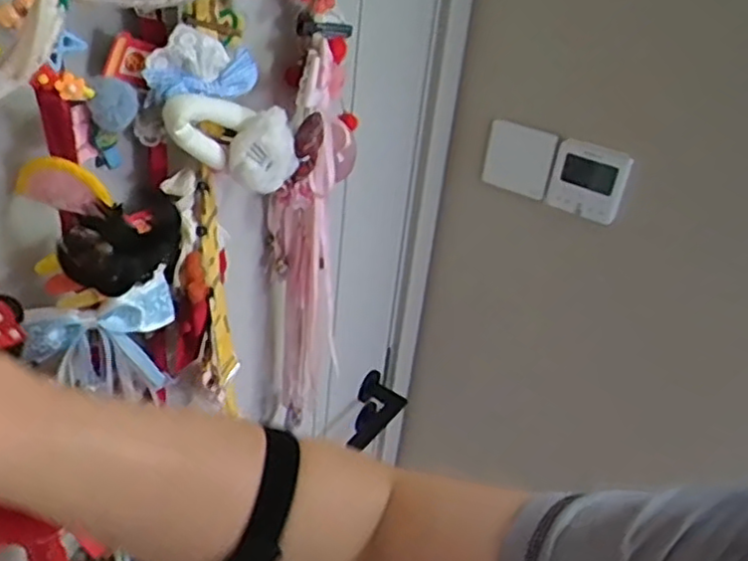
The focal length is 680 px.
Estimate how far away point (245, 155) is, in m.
0.458
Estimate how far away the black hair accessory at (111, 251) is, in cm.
41.9
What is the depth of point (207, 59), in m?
0.433
